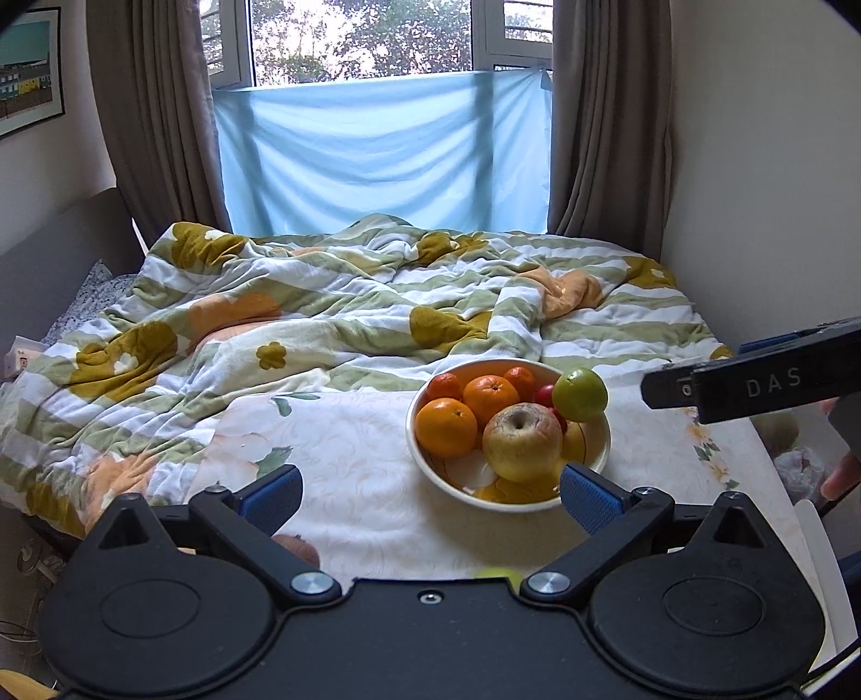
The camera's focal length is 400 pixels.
> How wide does the pale apple at (521,441) measure (cm)? Tell me briefly.
Somewhere near 6.7 centimeters.
> Report the depth value at the green fruit at (578,392). Give it in cm. Tell me briefly.
Approximately 35.4 centimeters.
